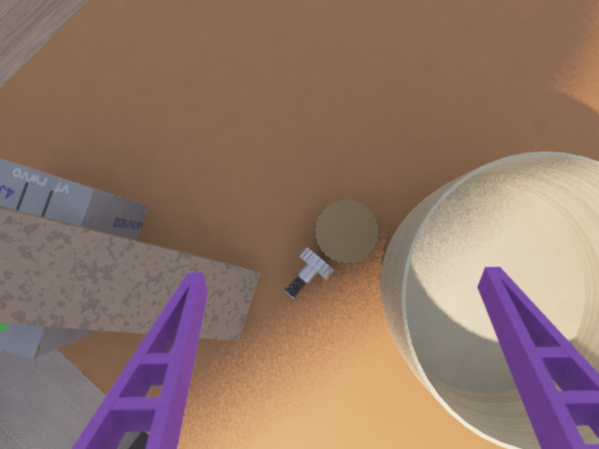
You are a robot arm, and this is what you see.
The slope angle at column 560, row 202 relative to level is 82 degrees.
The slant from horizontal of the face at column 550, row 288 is 0 degrees.
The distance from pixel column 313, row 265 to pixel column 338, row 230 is 0.03m.
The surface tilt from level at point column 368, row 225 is 0 degrees.
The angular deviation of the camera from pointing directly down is 4 degrees.
